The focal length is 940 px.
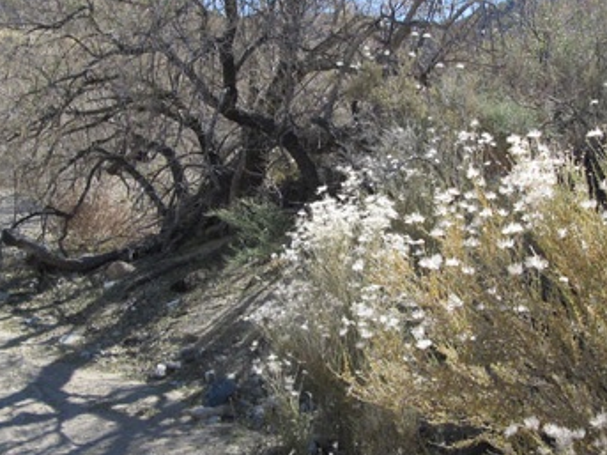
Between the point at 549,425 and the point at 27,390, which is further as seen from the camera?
the point at 27,390

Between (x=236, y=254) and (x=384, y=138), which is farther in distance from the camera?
(x=236, y=254)

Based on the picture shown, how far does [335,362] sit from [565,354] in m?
2.73

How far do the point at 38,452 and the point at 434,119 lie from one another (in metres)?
4.43

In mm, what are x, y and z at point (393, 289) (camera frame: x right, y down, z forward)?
(346, 236, 3582)

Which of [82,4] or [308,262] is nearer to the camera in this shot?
[308,262]

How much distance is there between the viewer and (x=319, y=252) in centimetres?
644

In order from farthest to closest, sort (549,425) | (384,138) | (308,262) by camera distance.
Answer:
(384,138), (308,262), (549,425)

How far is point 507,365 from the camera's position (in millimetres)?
3040

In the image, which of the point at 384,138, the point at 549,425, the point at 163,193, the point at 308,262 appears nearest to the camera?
the point at 549,425

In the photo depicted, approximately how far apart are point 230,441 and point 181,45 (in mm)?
4815

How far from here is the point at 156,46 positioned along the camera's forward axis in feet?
30.0

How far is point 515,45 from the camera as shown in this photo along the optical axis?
977 centimetres

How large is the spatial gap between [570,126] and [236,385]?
3.38 metres

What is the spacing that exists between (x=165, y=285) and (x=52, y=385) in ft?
8.41

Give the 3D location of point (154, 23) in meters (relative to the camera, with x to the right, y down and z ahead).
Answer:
(-1.40, -1.94, 9.15)

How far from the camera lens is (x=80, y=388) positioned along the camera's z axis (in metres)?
7.28

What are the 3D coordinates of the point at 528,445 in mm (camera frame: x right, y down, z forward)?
(832, 805, 3443)

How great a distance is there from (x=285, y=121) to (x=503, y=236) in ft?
21.7

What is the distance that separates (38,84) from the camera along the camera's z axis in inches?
396

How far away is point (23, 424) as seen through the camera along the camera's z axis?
638 centimetres

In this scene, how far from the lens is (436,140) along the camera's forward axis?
25.0 feet

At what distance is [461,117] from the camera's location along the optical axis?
8.27 metres
